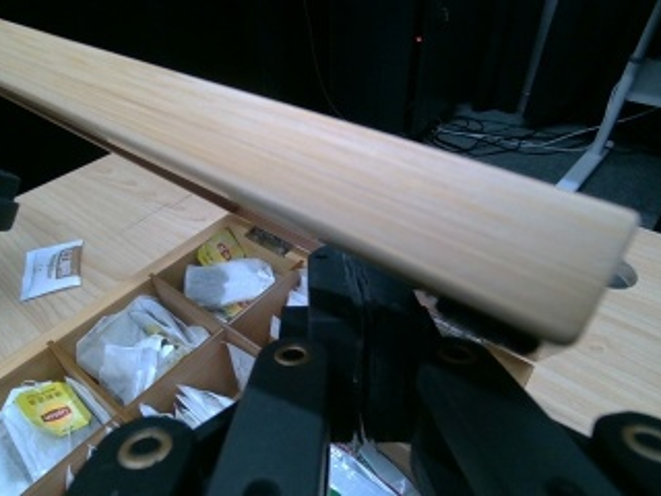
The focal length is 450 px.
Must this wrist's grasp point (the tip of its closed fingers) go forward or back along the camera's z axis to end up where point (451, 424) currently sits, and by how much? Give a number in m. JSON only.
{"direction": "back", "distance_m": 0.054}

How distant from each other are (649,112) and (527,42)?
1.972ft

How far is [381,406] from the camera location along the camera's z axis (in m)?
0.076

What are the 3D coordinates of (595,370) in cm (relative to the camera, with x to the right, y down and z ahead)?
(18.7, 8.7, 32.4)

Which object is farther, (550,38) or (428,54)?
(550,38)

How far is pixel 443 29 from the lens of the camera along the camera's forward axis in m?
1.749

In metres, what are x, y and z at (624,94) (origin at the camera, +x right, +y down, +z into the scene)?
(1.097, -0.575, 1.712)

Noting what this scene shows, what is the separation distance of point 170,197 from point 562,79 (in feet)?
6.935

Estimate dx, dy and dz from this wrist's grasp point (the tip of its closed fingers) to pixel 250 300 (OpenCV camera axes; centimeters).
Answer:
(-5.5, 2.7, 17.5)

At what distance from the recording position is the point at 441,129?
7.020 feet

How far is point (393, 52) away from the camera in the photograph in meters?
1.638

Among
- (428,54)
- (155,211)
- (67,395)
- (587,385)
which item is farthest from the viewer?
(428,54)

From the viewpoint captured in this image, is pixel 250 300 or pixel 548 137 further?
pixel 548 137

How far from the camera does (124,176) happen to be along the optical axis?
1.712ft

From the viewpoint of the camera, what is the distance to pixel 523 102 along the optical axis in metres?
2.248

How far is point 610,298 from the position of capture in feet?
1.243

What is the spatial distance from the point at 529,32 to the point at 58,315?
228.3 cm

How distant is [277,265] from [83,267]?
211 millimetres

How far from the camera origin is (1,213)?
319mm

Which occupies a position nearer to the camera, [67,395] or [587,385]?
[67,395]

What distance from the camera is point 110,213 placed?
463 millimetres

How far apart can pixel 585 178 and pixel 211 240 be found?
178.3 cm

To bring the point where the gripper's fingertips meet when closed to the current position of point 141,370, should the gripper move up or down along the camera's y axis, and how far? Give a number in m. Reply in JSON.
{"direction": "down", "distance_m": 0.059}

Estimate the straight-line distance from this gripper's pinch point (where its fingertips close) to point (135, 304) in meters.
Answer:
0.207

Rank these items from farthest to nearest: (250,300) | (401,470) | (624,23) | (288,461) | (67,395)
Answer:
1. (624,23)
2. (250,300)
3. (67,395)
4. (401,470)
5. (288,461)

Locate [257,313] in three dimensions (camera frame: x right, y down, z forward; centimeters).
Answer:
(-4.5, 4.0, 27.1)

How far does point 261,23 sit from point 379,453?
1.420 meters
